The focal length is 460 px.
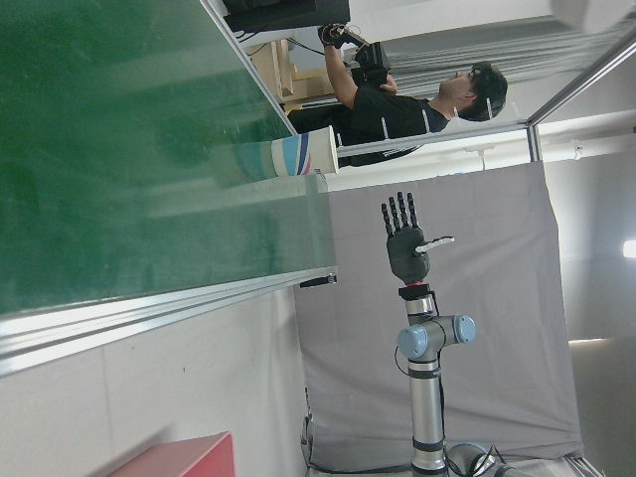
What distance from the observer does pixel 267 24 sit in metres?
1.118

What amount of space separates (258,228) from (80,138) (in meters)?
0.305

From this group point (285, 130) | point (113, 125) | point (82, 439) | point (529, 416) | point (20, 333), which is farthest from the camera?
point (529, 416)

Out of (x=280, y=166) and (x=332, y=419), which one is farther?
(x=332, y=419)

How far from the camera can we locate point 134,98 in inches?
10.07

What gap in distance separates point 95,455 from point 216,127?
0.376m

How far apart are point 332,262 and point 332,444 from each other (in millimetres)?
742

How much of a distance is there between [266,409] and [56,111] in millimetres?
1061

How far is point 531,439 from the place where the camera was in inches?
60.66

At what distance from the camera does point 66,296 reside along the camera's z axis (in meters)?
0.181

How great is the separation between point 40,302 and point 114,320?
0.049 metres

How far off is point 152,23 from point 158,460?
1.535 ft

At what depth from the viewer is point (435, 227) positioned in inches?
62.72

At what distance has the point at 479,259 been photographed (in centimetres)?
156.9

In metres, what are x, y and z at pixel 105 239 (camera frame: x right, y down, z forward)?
(-0.099, 0.001, 0.212)

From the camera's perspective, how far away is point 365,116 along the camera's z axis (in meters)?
1.761

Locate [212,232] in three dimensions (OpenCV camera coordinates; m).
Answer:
(-0.082, -0.005, 0.353)

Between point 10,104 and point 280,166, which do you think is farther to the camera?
point 280,166

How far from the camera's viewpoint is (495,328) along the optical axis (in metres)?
1.560

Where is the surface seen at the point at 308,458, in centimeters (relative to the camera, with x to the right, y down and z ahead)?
(-3.5, 72.9, 151.6)

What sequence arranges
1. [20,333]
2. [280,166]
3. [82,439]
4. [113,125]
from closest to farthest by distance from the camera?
[20,333] < [113,125] < [82,439] < [280,166]

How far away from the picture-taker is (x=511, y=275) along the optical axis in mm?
1556

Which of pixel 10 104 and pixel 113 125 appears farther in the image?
pixel 113 125
